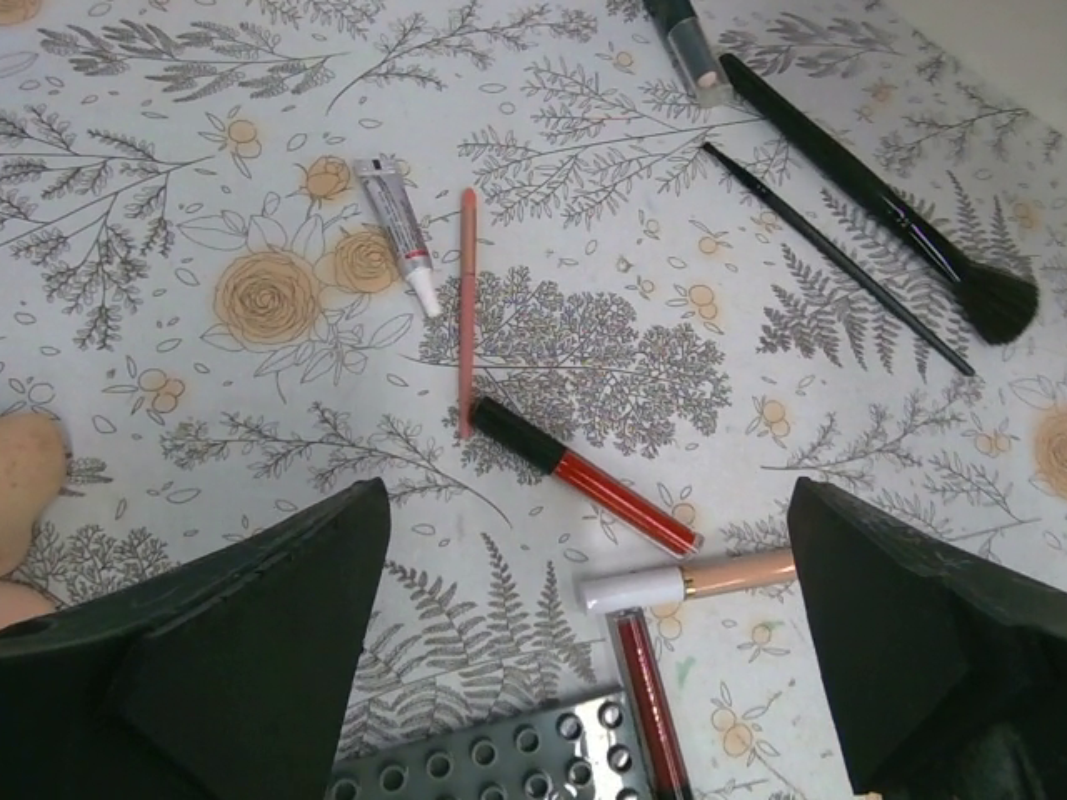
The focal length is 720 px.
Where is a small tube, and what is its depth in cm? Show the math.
Location: (380, 179)
Edge pixels: (370, 159), (441, 308)
Size in the image = sqrt((441 - 370)**2 + (308 - 159)**2) = 165 px
True size ~ 6.9 cm
Depth = focal length * true size / size in the image = 720 * 6.9 / 165 = 30.1 cm
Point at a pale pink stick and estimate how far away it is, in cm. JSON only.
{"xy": [469, 195], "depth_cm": 30.2}
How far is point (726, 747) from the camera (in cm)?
28.3
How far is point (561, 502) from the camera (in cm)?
28.8
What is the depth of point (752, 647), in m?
0.293
